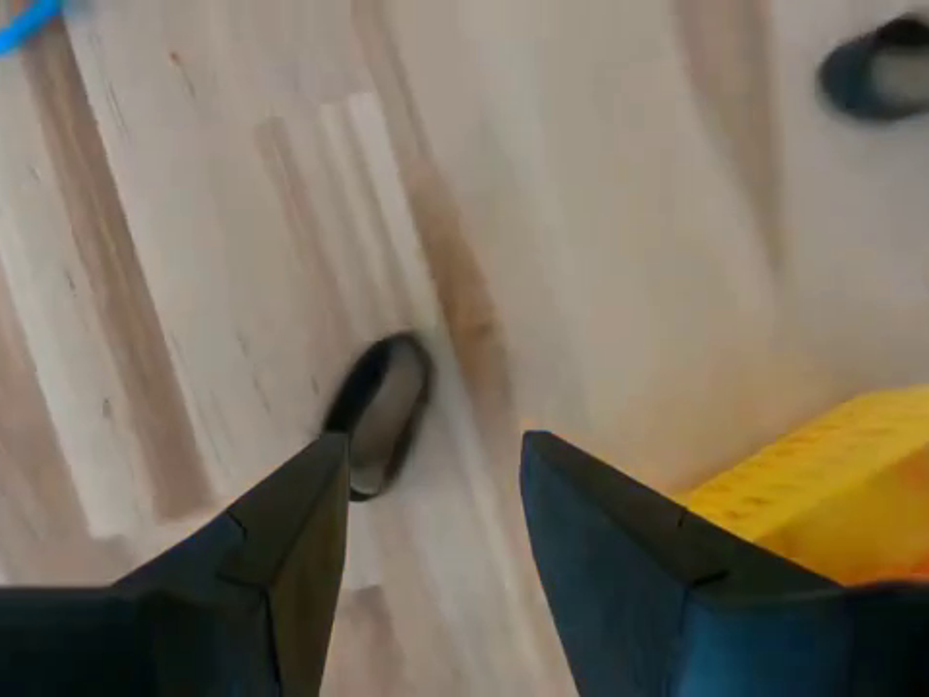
What vertical offset, in the gripper frame, lies between the yellow basket located at [804, 492] and the gripper's approach axis? I need it in centimetres.

2.7 down

What is the depth value of the yellow basket located at [804, 492]? I need it in centimetres. Number only.

14.9

Relative to my gripper, is the yellow basket located at [804, 492] on the left or the right?

right

